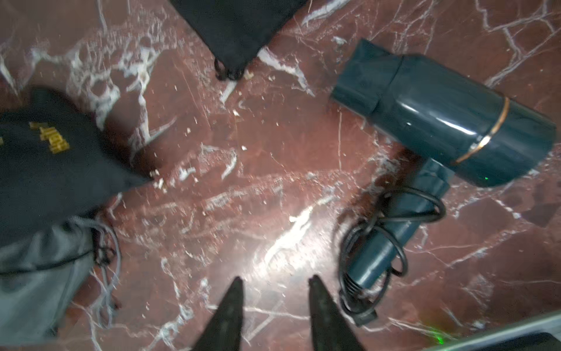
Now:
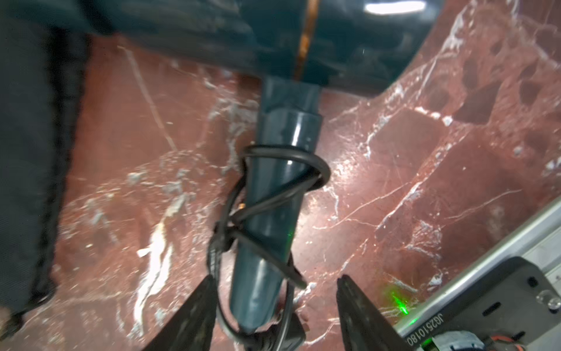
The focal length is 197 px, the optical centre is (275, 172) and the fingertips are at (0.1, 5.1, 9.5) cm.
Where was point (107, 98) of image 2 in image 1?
[318, 131]
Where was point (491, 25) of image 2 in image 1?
[559, 170]
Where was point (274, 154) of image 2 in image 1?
[420, 195]
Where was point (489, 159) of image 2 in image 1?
[541, 252]
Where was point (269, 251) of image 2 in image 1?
[396, 244]
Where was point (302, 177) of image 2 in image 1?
[429, 213]
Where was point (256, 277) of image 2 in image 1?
[380, 256]
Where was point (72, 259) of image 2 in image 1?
[251, 206]
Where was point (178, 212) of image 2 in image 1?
[325, 204]
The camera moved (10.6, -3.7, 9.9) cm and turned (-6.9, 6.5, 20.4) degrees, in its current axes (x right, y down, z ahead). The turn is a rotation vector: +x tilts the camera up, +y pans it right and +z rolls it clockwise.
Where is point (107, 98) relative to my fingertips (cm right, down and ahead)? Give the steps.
Match in image 1: (318, 131)
Lens distortion: small
Without the rotation = (318, 131) rotated by (6.9, -6.5, -20.4) degrees = (275, 98)
Shift in x = 275 - 107 = 168 px
Pixels from centre = 275 - 275 = 0 px
Depth = (focal length * move right - pixels from centre * move ahead) / shift = (197 * 10.6 - 0 * 9.9) / 168 = (2088.2 - 0) / 168 = 2088.2 / 168 = 12.4 cm
Right of the camera ~ -10.6 cm
Down from the camera ~ -4.4 cm
From the fingertips = (right, down, depth) - fingertips = (-10.6, -4.4, 12.4) - (0.1, 5.1, 9.5) = (-10.7, -9.5, 2.9) cm
Between the fingers? no
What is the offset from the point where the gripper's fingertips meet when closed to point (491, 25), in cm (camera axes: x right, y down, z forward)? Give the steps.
Match in image 1: (559, 170)
Lens distortion: small, but non-square pixels can throw off triangulation
Estimated depth ~ 12.0 cm
Right of the camera ~ 13.2 cm
Down from the camera ~ -8.4 cm
From the fingertips = (right, down, depth) - fingertips = (13.2, -8.4, 12.0) - (0.1, 5.1, 9.5) = (13.1, -13.5, 2.5) cm
Between the fingers? no
